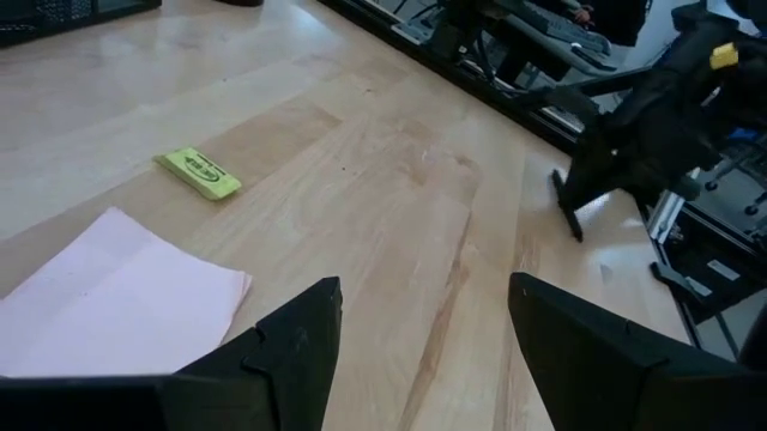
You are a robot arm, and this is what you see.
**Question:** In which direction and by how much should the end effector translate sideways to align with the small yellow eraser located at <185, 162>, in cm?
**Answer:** It's 12.9 centimetres left.

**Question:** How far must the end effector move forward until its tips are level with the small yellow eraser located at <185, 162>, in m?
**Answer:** 0.128 metres more.

